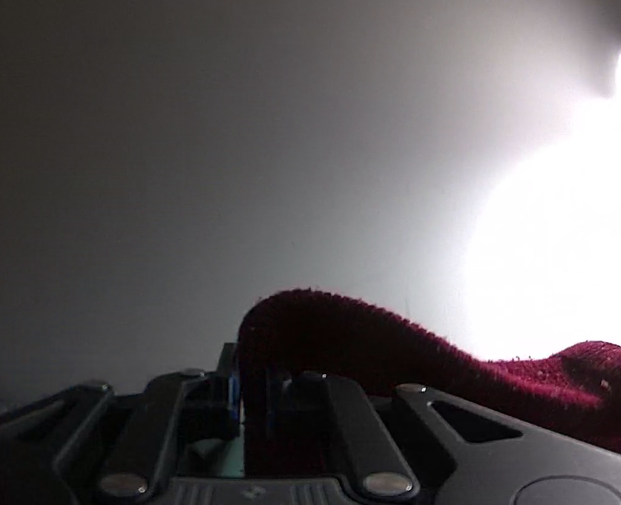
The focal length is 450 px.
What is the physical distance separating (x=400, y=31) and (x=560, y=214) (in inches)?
16.23

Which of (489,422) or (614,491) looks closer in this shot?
(614,491)

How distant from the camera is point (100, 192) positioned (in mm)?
713

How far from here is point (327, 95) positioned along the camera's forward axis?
695mm

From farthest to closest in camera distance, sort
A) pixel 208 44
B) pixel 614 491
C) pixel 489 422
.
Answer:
pixel 208 44 > pixel 489 422 > pixel 614 491

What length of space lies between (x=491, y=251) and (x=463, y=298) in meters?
0.091

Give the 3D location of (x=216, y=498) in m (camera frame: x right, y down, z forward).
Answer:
(-0.013, 0.037, 0.060)

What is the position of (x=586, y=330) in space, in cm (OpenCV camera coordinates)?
(52.1, 14.6, 72.9)

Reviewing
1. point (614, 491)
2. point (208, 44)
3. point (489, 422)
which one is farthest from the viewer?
point (208, 44)

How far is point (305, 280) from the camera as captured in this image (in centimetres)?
73.2

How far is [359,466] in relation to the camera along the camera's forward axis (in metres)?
0.070

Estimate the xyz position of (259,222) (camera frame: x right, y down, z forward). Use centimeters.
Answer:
(-8.1, -4.8, 72.2)

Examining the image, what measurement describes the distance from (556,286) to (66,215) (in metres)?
0.876

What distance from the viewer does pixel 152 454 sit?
7.0 cm

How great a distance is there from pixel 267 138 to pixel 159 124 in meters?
0.181

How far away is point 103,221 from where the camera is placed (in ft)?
2.361

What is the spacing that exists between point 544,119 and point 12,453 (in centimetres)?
82.6

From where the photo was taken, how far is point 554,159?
2.292ft

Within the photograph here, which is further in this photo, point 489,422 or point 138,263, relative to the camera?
point 138,263

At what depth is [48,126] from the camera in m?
0.691

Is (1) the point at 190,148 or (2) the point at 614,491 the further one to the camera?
(1) the point at 190,148

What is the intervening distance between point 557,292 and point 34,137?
38.49 inches

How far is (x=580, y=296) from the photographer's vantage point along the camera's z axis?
2.369 feet
